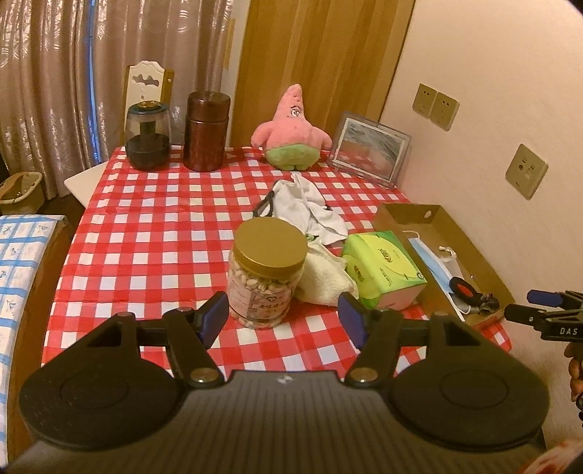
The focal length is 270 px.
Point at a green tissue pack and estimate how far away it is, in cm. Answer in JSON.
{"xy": [387, 277], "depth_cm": 38.8}
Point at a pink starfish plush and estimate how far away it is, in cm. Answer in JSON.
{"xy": [292, 143], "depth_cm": 68.5}
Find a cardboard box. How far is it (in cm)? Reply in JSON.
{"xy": [436, 228], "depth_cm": 65.9}
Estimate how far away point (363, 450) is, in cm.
3.6
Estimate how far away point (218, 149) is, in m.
0.661
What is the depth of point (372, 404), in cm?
4.8
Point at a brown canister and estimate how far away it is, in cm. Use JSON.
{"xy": [207, 109], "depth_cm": 57.9}
